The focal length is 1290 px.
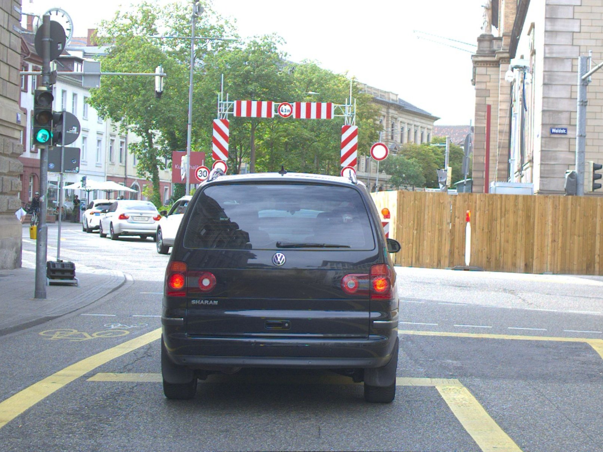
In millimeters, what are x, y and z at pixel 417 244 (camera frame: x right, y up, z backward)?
(3069, -488, -34143)

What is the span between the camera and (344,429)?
863cm

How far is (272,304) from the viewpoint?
8.85 meters

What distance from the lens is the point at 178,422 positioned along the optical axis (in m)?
8.91

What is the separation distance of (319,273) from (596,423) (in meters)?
2.34

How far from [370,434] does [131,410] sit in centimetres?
187

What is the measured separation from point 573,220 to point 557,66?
6.84 m

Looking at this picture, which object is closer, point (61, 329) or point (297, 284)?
point (297, 284)

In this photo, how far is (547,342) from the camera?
14.9 m

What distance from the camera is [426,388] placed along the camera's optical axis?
10.7 meters

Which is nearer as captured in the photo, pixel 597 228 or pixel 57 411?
pixel 57 411

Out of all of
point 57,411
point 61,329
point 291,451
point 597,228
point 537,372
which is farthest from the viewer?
point 597,228

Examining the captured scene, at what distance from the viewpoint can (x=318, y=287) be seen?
29.1 ft

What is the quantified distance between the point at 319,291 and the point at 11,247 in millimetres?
17728

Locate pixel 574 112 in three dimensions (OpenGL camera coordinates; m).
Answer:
(8.03, 3.32, -37.83)

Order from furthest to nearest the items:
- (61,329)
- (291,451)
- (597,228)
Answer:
(597,228), (61,329), (291,451)

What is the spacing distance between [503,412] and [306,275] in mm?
2035

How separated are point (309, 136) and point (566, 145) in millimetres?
42797

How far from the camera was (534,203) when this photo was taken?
32952 mm

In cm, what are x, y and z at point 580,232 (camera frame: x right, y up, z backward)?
(711, -17, -3276)

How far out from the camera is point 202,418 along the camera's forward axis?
29.9 ft

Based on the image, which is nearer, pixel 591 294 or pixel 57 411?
pixel 57 411

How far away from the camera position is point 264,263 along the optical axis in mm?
8896
